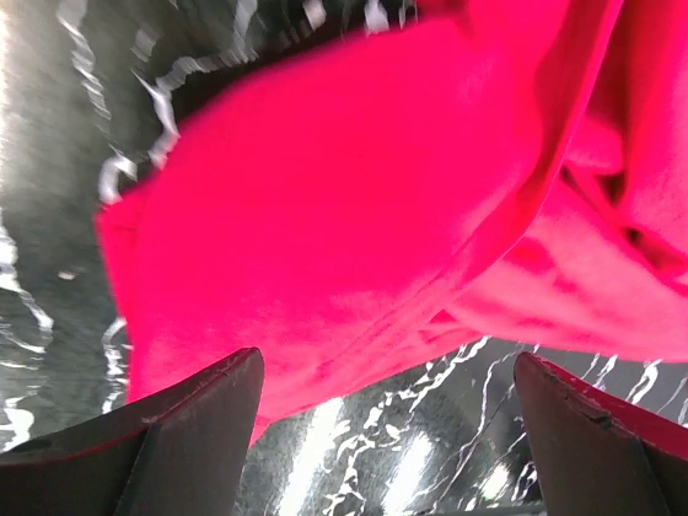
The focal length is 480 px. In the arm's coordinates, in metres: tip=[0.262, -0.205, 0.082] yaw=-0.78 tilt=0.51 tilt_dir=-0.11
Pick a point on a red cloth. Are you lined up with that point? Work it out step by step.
Red cloth: at (547, 172)
Going straight down, the gripper lands at: (349, 300)
Offset right in the image: about 0.067 m
Offset up in the image: about 0.046 m
Image right, in the arm's axes = (cos(yaw), sin(yaw)) = (cos(-0.78), sin(-0.78)) = (0.711, -0.703)
Image up, in the arm's axes = (-sin(yaw), cos(yaw)) = (0.703, 0.711)
Move = offset right * image right + offset up * image up = 0.067 * (0.711, -0.703) + 0.046 * (0.703, 0.711) = (0.080, -0.014) m
Target = tip + move = (0.262, -0.205) + (0.080, -0.014) = (0.342, -0.219) m
Length of the move = sqrt(0.080^2 + (-0.014)^2) = 0.081 m
Lined up (within 0.02 m)? 0.081 >= 0.02, so no
